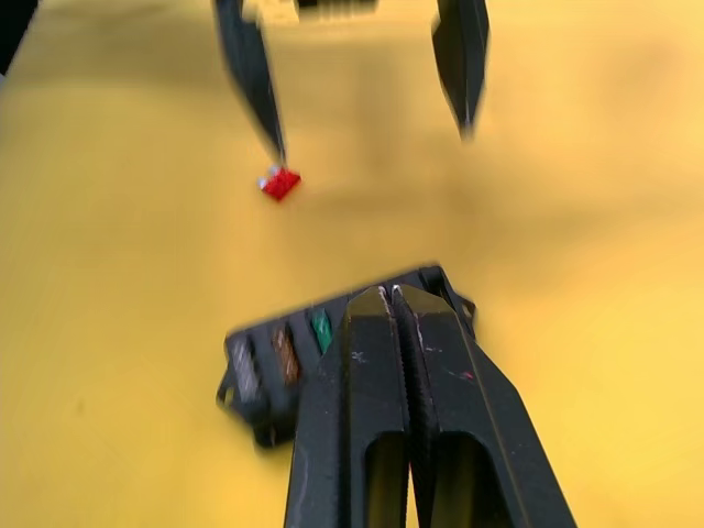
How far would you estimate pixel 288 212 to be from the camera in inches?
8.57

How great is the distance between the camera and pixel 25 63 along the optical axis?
0.28 m

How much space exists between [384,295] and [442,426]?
0.03m

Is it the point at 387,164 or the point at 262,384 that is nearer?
the point at 262,384

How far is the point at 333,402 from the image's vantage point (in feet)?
0.20

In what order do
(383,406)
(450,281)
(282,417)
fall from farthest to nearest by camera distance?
(450,281)
(282,417)
(383,406)

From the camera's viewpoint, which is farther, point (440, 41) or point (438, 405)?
point (440, 41)

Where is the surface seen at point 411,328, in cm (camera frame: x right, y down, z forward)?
(1.0, 1.1, 7.3)

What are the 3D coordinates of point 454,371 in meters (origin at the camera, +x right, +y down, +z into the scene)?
(0.015, 0.017, 0.065)

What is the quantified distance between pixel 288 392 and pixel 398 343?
0.10 metres

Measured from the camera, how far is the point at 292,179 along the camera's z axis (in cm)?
22.2

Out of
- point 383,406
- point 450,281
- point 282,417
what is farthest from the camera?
point 450,281

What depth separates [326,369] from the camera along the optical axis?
0.07 m

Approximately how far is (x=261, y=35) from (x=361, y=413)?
15.1 cm

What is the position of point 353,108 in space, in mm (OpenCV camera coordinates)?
(0, -86, 241)

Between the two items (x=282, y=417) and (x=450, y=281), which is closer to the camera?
(x=282, y=417)

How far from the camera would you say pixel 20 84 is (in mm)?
269

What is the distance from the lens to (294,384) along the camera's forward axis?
154 millimetres

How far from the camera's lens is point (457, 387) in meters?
0.06

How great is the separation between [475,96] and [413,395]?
138mm

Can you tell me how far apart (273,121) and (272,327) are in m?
0.08

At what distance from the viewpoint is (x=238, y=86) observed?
0.16 m

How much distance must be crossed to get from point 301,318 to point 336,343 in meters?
0.09
